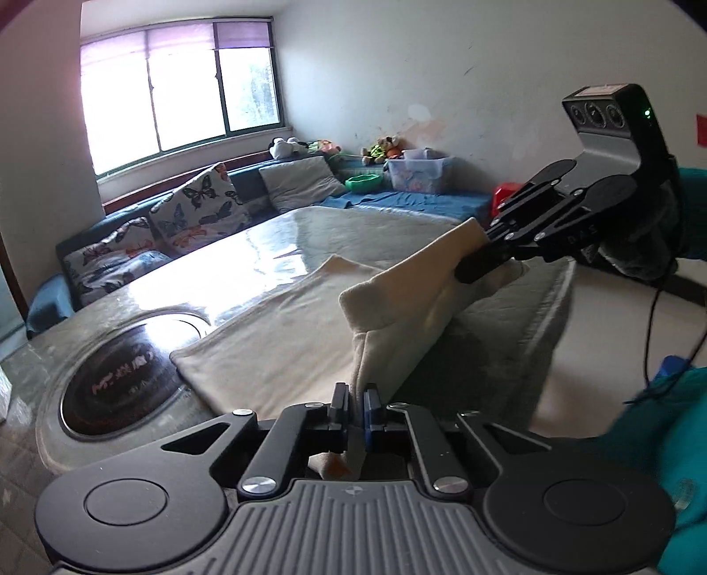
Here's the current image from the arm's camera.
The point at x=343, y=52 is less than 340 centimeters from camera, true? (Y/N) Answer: Y.
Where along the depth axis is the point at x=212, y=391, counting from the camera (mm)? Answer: The point at x=212, y=391 sits about 291 millimeters away.
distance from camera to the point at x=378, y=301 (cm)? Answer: Roughly 18.6 centimeters.
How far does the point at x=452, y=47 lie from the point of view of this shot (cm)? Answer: Close to 163.6 centimeters.
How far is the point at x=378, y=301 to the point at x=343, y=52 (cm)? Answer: Around 300.0 centimeters.
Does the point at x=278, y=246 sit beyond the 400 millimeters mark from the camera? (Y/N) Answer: Y.
